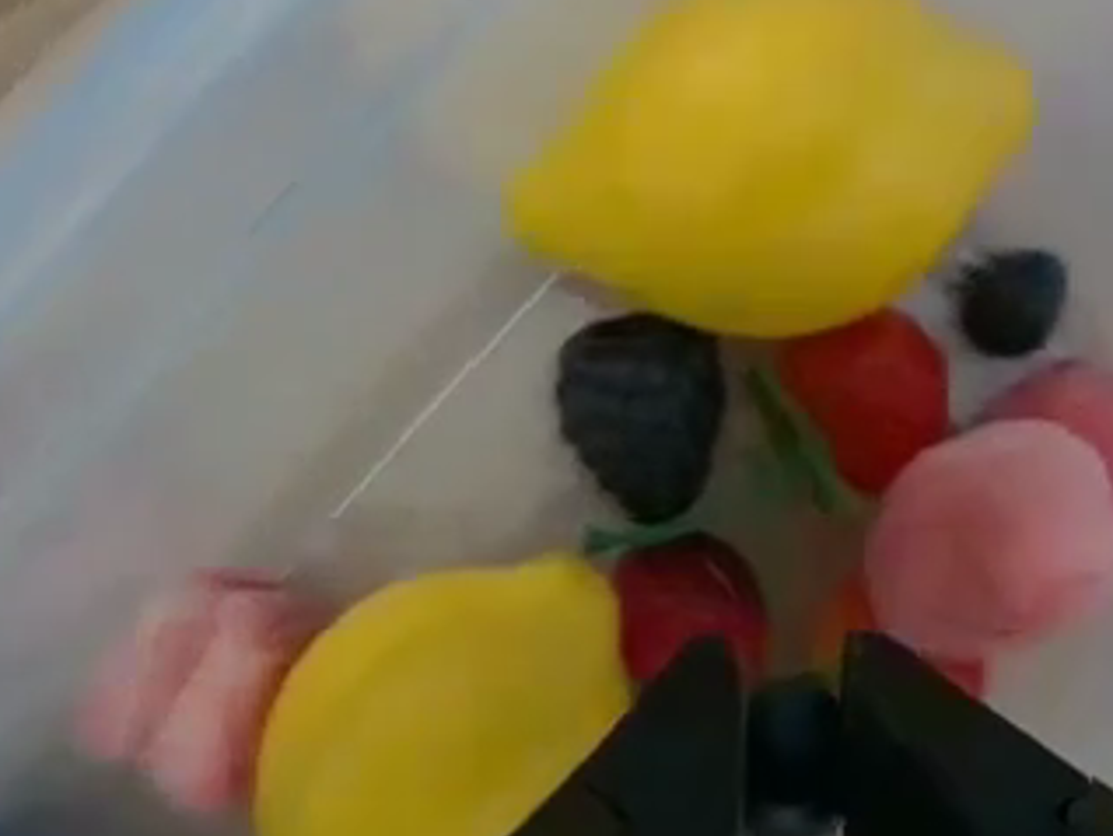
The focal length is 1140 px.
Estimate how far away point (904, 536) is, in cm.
13.7
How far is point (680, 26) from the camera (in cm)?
13.1
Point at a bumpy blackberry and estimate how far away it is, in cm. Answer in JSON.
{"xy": [642, 404], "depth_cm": 14.5}
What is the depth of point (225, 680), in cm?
13.9
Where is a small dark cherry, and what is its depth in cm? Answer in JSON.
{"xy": [789, 743], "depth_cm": 9.4}
